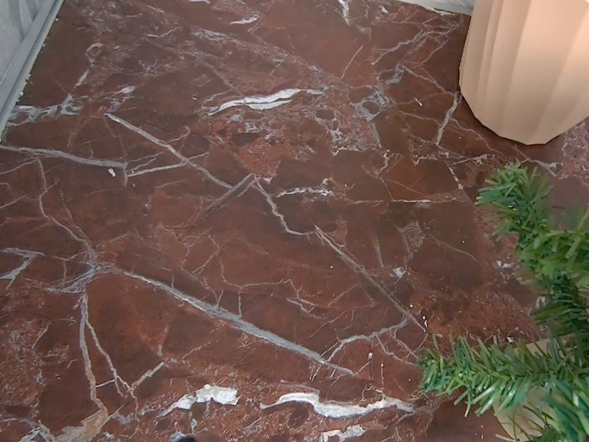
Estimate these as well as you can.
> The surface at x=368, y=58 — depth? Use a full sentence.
The surface at x=368, y=58 sits 18.6 in from the camera.
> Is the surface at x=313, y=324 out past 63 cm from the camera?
nope
